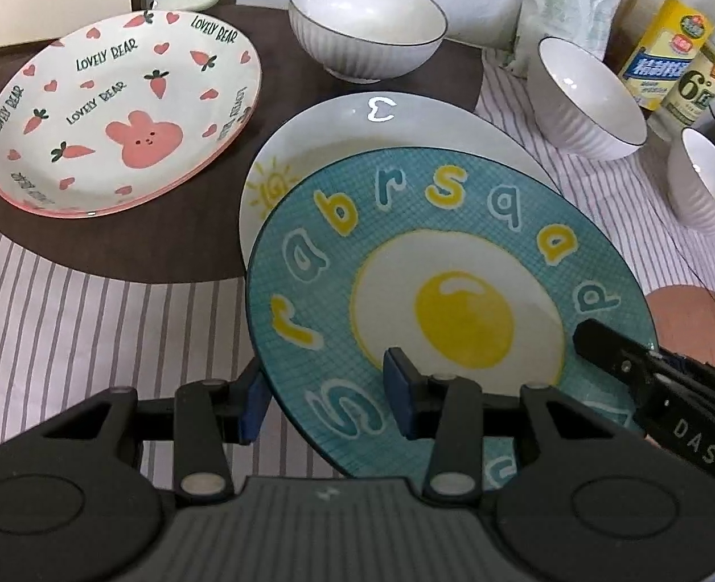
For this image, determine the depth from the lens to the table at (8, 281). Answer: 18.6 centimetres.
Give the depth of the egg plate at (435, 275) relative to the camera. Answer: 20.4 centimetres.
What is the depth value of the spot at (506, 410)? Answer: 9.2 centimetres.
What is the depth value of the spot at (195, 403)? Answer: 8.7 centimetres.
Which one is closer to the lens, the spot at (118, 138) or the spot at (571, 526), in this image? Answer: The spot at (571, 526).
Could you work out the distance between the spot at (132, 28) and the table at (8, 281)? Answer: 21.5 centimetres.
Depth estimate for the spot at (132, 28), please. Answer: 25.5 centimetres.
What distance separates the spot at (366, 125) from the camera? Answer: 24.6 centimetres.
